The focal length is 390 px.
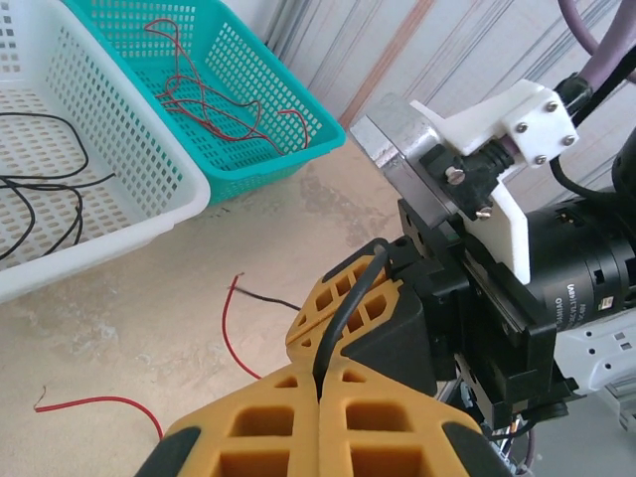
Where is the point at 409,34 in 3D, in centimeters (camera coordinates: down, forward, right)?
(-37.5, 71.5, 17.8)

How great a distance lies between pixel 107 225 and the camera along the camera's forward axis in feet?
1.396

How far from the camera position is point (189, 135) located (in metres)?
0.572

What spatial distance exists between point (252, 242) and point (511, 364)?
407mm

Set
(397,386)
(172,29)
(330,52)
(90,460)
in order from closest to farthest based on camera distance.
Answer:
(397,386)
(90,460)
(172,29)
(330,52)

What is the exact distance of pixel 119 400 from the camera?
0.341 metres

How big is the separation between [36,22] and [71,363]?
395mm

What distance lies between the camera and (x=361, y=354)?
0.156 meters

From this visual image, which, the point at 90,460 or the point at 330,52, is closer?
the point at 90,460

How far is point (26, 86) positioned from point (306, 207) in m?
0.397

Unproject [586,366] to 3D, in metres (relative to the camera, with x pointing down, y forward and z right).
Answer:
(0.137, 0.404, 0.287)

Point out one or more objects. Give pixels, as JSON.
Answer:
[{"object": "black cable", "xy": [347, 303]}]

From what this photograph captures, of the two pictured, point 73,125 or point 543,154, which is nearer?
point 543,154

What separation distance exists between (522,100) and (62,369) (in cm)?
39.0

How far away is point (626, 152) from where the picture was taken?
14.4 cm

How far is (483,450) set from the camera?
5.6 cm

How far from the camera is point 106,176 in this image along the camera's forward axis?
0.450 m

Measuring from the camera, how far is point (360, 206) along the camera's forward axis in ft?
2.221
